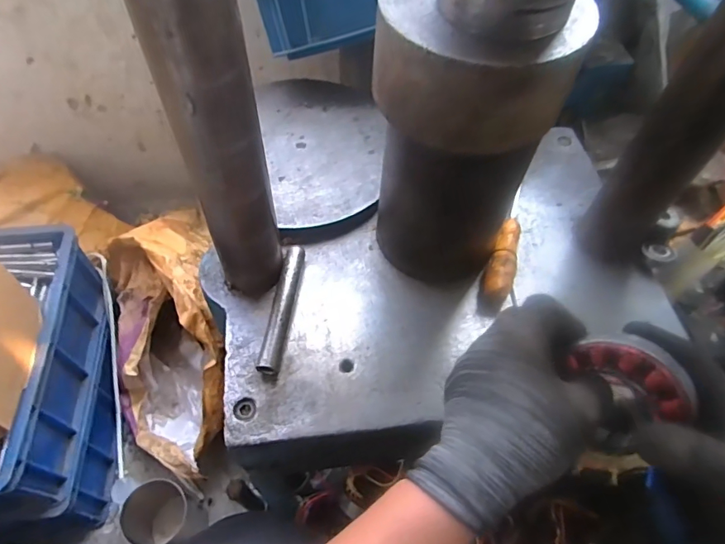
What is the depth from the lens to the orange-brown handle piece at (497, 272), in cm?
50.3
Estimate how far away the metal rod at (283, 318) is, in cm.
47.9
